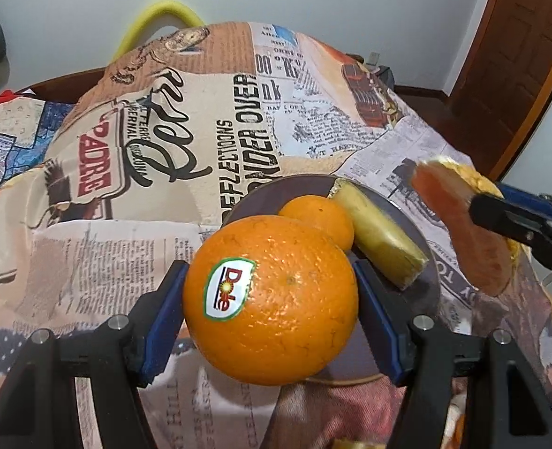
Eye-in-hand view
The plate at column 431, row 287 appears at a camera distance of 22.3 centimetres.
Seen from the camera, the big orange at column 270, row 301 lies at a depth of 8.1 centimetres.
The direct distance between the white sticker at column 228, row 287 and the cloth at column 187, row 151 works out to 28.0 centimetres.
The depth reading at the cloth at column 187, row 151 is 32.6 centimetres.
